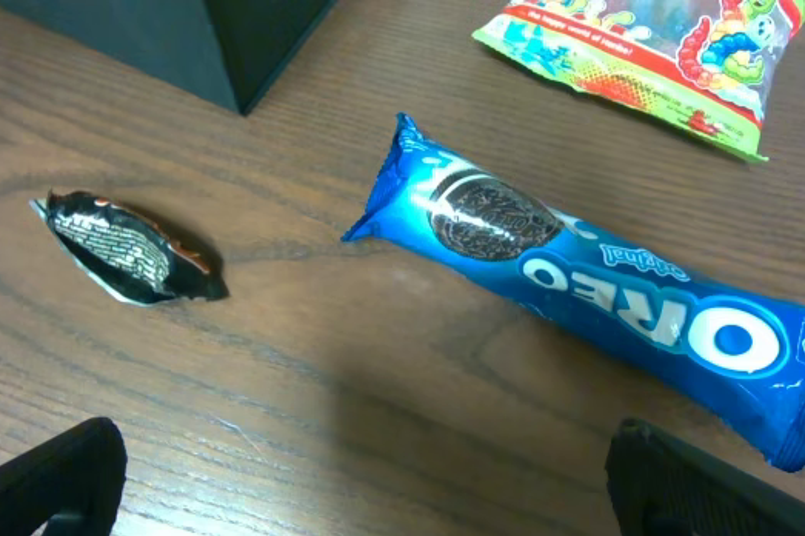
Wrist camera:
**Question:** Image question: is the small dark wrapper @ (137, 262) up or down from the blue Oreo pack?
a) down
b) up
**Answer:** b

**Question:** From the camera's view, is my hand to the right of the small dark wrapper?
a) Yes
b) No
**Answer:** a

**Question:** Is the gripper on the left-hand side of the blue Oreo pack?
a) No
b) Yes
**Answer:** b

